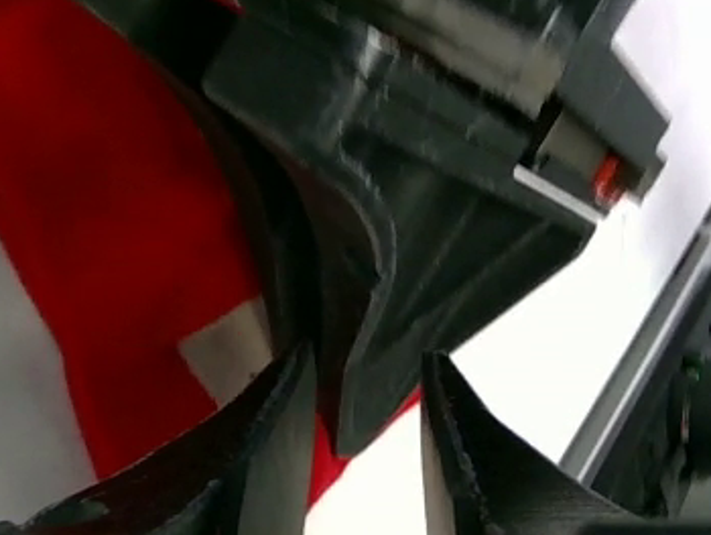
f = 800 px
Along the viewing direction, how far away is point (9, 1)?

The camera is separated from point (9, 1) by 0.156 metres.

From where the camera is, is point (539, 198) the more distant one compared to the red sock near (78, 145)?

no

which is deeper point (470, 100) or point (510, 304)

Given point (470, 100) and point (510, 304), the farther one from the lens is point (510, 304).

